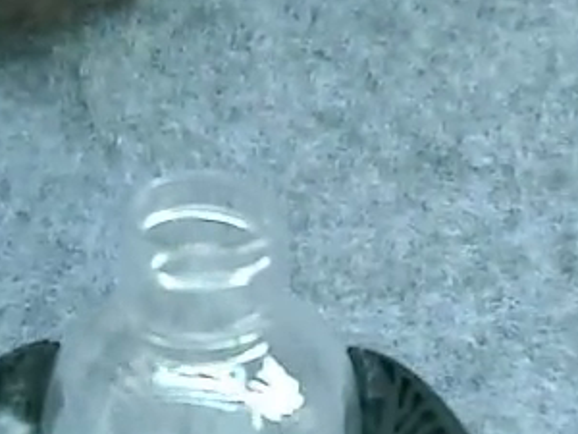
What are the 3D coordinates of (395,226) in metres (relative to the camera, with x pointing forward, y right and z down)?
(0.222, 0.027, 0.002)

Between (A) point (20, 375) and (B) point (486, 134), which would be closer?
(A) point (20, 375)

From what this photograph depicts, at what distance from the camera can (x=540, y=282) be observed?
0.227 meters

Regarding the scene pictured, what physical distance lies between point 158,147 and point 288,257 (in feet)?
0.139

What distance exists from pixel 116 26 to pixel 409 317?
103 millimetres

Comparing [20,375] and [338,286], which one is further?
[338,286]

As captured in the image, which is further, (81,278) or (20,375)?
(81,278)

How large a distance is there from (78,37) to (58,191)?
0.039 metres

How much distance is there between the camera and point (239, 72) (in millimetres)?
218

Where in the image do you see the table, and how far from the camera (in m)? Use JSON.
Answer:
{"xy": [530, 35], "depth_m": 0.231}

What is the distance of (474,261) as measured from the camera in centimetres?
22.5

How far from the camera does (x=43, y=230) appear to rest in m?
0.208

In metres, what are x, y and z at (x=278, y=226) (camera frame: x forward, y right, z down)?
(0.217, -0.003, 0.002)

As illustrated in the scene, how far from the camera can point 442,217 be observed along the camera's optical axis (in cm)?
22.4

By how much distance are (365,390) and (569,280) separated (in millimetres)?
128

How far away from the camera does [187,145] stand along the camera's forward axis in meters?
0.215

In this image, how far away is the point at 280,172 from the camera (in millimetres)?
218

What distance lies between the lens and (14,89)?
209 mm
